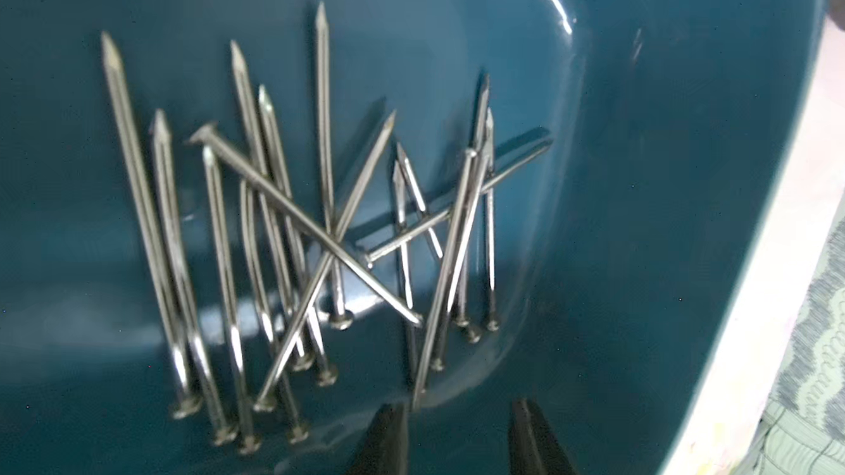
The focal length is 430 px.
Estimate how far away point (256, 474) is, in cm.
11.0
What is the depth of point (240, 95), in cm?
8.4
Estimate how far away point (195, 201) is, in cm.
8.5
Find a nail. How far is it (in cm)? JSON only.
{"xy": [185, 405], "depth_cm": 9.4}
